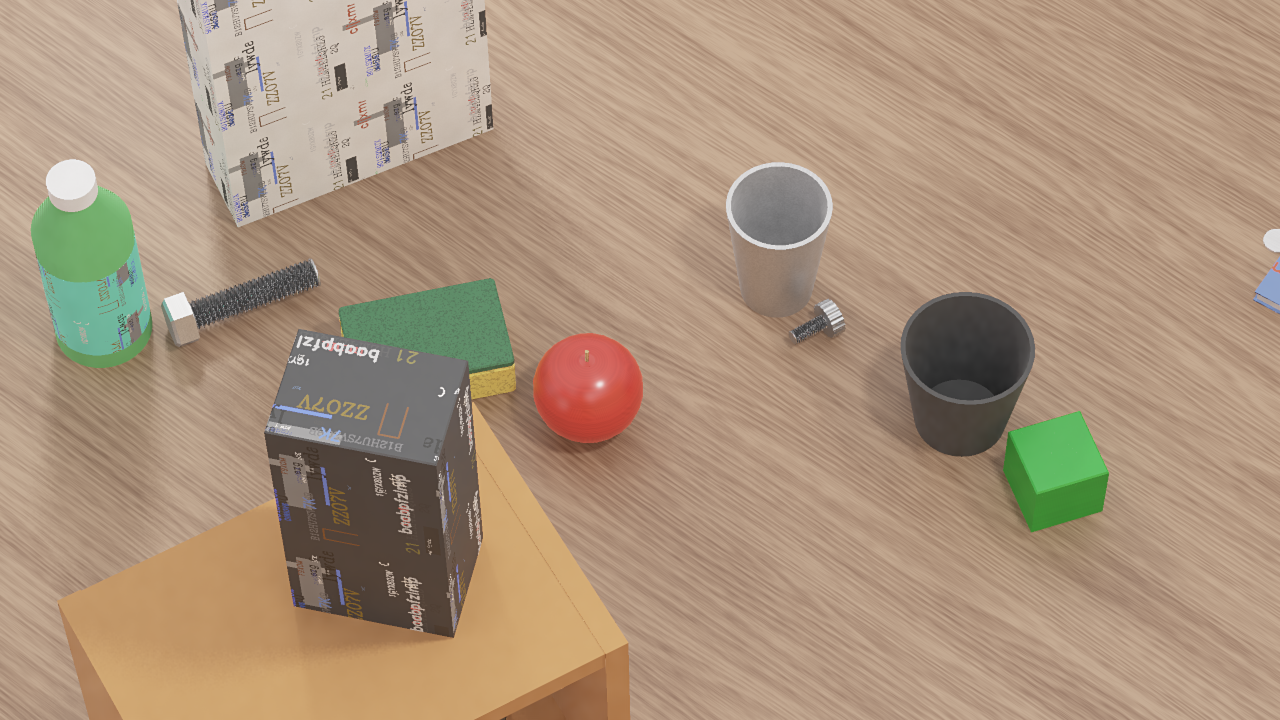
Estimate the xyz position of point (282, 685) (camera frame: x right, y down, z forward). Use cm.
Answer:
(-18.4, 16.7, 201.5)

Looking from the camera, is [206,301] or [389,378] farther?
[206,301]

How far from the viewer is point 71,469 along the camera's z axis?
8.080 ft

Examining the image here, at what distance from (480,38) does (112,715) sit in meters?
0.641

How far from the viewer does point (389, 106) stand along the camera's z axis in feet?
8.304

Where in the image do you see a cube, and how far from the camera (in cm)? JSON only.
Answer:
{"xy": [1055, 471], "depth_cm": 239.9}

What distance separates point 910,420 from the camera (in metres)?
2.476

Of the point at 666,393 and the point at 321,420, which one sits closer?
the point at 321,420

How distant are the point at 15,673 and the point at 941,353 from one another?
60.8 centimetres

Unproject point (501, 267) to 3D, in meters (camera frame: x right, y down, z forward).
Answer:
(-0.090, -0.060, 2.543)

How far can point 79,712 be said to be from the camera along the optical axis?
2.369 meters

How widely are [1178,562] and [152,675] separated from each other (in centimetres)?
70.8

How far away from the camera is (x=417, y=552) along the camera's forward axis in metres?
1.961

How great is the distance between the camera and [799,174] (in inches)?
97.37

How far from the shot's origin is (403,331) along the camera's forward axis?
2.473 m

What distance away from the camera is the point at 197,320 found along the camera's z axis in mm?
2500

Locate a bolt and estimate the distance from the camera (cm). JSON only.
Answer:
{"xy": [822, 322], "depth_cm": 249.9}

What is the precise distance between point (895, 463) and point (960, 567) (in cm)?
8.4

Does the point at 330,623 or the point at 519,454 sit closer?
the point at 330,623
